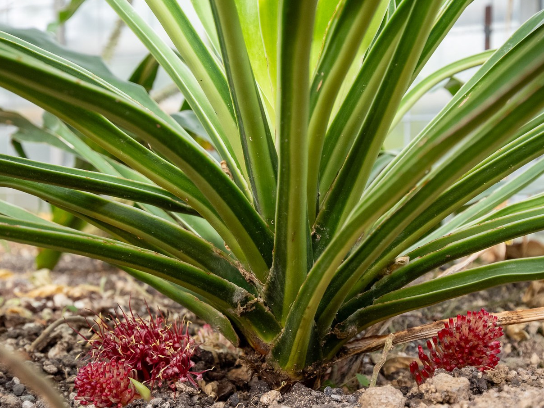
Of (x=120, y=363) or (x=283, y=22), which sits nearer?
(x=283, y=22)

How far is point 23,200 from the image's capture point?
3343mm

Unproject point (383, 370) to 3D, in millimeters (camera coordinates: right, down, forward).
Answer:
(157, 234, 651)

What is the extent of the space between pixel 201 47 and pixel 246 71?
0.19m

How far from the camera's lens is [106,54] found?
1.70 metres

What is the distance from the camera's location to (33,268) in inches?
63.1

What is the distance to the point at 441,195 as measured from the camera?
1.64 ft

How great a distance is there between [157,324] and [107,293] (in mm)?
618

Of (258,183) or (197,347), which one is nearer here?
(258,183)

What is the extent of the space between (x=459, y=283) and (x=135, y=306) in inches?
29.7

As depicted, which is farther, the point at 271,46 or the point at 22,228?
the point at 271,46

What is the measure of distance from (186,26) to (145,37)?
3.9 inches

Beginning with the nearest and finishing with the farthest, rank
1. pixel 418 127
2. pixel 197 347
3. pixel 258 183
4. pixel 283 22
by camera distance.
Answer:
pixel 283 22 → pixel 258 183 → pixel 197 347 → pixel 418 127

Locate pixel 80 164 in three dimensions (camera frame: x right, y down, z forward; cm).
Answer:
(-44, -9, 107)

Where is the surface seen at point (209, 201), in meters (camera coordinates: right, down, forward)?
(-0.06, 0.00, 0.48)

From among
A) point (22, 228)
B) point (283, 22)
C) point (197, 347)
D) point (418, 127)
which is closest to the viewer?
point (283, 22)

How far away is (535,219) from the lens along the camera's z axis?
0.49m

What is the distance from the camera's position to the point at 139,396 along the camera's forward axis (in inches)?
20.4

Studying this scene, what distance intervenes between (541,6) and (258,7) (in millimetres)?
1454

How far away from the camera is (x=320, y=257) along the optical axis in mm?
380

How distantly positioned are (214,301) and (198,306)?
10cm

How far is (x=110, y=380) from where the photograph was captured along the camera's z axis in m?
0.49

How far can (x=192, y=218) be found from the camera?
69cm
